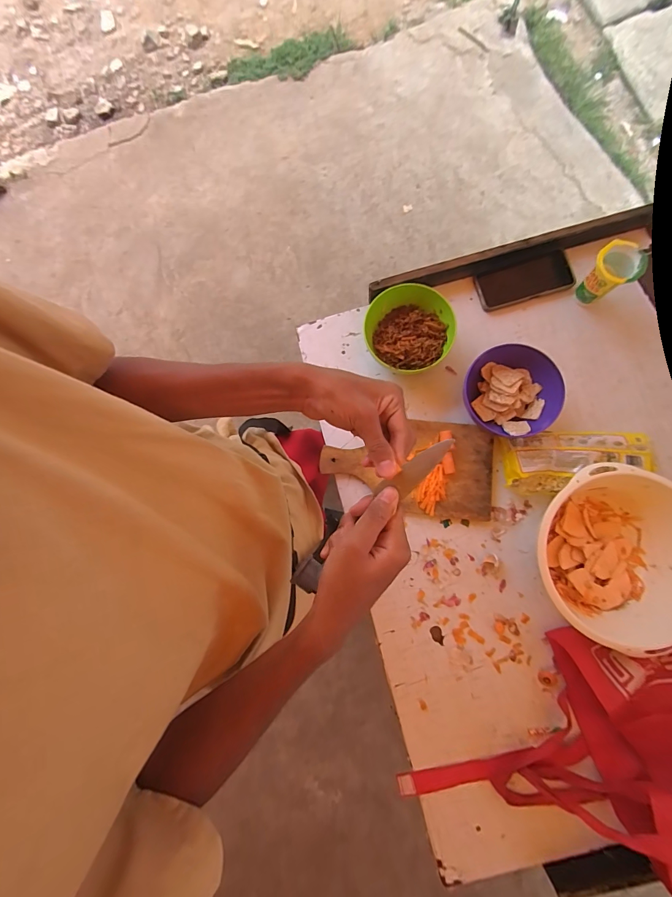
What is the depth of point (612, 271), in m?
0.56
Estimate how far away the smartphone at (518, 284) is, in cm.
64.1
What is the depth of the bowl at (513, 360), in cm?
58.6
